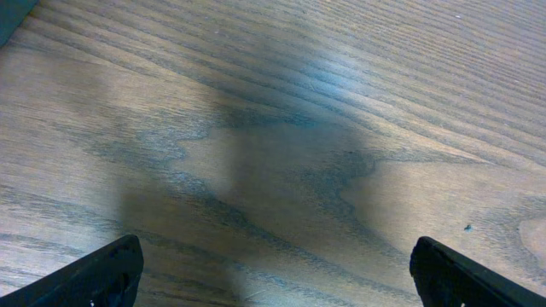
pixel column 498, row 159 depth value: 16.7 cm
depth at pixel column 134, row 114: 13.4 cm
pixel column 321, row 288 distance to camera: 13.4 cm
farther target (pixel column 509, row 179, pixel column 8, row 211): pixel column 509, row 179
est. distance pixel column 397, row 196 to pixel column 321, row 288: 6.4 cm
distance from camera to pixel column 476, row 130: 16.8 cm
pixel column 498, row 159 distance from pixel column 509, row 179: 1.3 cm
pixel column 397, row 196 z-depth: 15.0 cm
